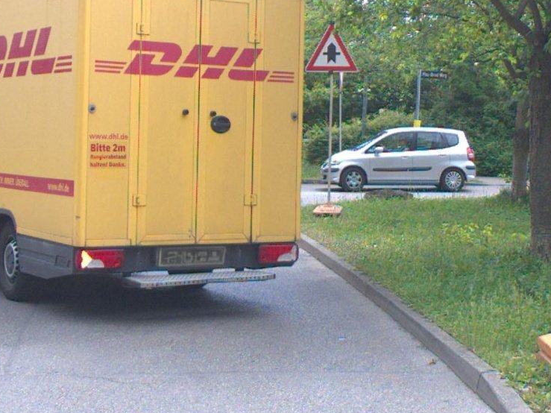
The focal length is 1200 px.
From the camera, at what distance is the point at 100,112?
29.9 ft

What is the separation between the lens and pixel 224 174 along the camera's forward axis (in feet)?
32.2

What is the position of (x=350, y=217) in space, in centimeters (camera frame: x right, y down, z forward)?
(114, 16, 1846)

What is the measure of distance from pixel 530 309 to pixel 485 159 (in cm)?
2648

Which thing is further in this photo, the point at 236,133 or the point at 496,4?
the point at 496,4

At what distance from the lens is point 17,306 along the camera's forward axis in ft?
34.4

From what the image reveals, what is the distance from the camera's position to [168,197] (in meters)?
9.53

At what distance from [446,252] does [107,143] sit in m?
4.66

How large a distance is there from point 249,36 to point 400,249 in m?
4.74

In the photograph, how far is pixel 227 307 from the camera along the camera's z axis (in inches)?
410

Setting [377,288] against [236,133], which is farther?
[377,288]

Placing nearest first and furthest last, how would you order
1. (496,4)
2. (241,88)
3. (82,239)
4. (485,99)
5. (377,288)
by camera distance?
1. (82,239)
2. (241,88)
3. (377,288)
4. (496,4)
5. (485,99)

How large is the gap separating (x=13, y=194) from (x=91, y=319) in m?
1.56

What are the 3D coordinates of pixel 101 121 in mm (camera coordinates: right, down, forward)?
(-1328, -618, 9195)

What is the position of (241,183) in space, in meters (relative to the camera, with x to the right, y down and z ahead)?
(-0.28, -0.18, 9.89)

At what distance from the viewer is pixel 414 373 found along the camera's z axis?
25.3 feet

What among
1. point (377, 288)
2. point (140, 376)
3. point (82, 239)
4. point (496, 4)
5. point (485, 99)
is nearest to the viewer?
point (140, 376)

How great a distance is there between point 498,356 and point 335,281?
4.71m

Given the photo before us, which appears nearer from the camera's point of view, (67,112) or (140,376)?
(140,376)

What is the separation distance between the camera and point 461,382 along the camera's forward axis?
7.56 m

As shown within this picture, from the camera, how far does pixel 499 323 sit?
834cm

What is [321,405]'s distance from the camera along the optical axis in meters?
7.00

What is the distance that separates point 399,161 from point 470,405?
22529mm
